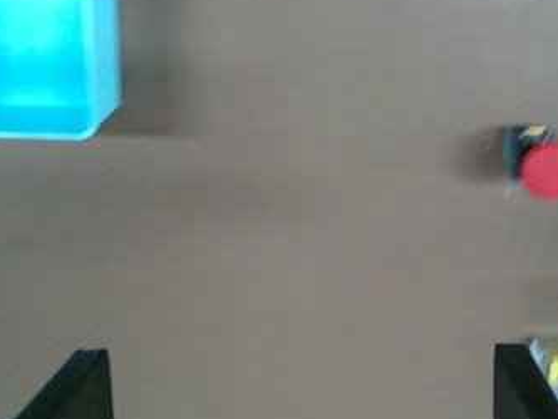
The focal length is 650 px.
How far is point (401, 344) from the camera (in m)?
0.523
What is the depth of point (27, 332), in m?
0.516
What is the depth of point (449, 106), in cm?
49.1
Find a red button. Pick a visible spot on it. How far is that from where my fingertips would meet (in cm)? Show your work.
Where the fingertips would meet: at (306, 361), depth ≈ 16.4 cm
Red button: at (552, 166), depth ≈ 42.2 cm
Forward = object depth - fingertip depth = 42.2 - 16.4 = 25.8 cm
Right of the fingertips ≈ 14.4 cm
Down from the fingertips ≈ -2.9 cm
Distance = sqrt(forward^2 + right^2 + down^2) = sqrt(25.8^2 + 14.4^2 + (-2.9)^2) = 29.7 cm
